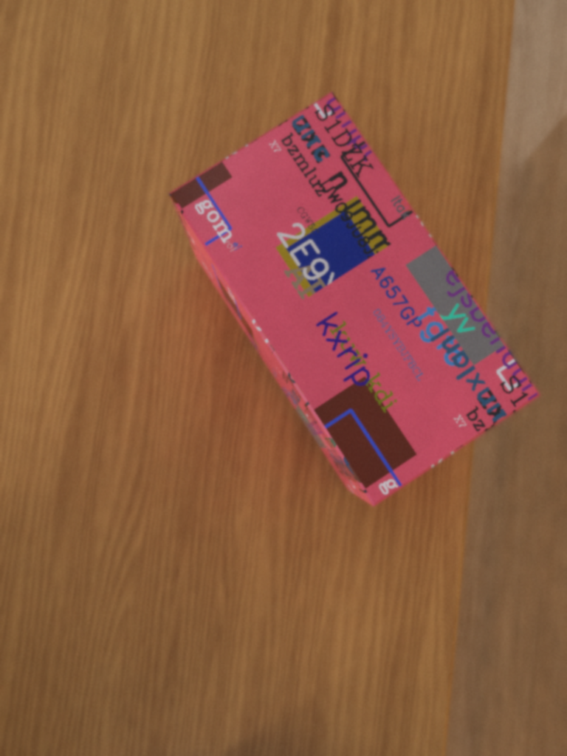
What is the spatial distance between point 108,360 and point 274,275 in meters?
0.106

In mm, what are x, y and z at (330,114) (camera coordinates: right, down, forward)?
(15, -84, 220)

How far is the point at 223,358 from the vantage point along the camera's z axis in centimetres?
29.1

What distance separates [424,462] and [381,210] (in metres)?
0.079

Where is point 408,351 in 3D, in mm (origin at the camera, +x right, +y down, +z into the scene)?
(38, -8, 213)

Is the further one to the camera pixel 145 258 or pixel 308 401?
pixel 145 258

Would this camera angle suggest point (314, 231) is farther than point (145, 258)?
No

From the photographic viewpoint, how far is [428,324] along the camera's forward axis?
0.702ft

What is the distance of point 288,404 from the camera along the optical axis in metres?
0.290

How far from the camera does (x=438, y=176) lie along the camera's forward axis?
300 millimetres

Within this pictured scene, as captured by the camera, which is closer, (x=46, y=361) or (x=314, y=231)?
(x=314, y=231)

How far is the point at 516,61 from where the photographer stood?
4.075 ft

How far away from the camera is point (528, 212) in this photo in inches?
46.15

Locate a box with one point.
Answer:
(350,300)

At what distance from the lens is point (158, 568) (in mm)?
283

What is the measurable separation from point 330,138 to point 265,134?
0.068 ft

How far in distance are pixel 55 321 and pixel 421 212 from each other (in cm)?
16.3

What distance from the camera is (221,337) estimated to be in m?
0.292
